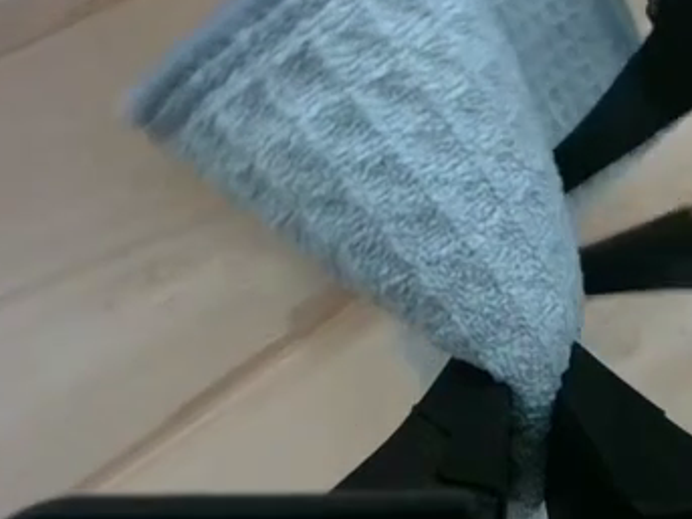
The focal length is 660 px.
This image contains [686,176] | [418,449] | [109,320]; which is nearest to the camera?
[418,449]

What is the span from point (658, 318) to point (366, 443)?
5.30 inches

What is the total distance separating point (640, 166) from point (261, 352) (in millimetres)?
157

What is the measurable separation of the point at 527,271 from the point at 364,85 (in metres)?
0.032

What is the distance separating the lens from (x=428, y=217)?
8.2cm

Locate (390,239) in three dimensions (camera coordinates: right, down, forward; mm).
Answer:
(6, -3, 83)

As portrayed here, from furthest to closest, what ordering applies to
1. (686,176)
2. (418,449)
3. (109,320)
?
1. (686,176)
2. (109,320)
3. (418,449)

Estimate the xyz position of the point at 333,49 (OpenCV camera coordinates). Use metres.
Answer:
(-0.001, -0.025, 0.078)

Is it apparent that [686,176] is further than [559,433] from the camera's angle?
Yes

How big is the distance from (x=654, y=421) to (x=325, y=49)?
0.188ft

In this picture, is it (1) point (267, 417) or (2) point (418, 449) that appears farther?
(1) point (267, 417)

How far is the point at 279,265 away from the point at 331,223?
4.90 inches

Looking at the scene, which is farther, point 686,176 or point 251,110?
point 686,176

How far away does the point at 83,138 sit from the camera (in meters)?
0.183

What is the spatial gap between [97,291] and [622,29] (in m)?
0.159

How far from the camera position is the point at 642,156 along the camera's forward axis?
238mm

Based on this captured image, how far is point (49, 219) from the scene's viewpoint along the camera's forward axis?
0.186 meters

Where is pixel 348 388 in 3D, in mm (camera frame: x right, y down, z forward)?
(2, 44, 226)

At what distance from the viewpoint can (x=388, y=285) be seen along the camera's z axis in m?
0.085

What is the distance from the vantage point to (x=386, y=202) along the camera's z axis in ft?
0.269

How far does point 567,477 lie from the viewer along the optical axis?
0.245 ft

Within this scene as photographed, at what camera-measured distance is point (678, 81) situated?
123 millimetres

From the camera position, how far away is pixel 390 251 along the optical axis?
0.083 meters
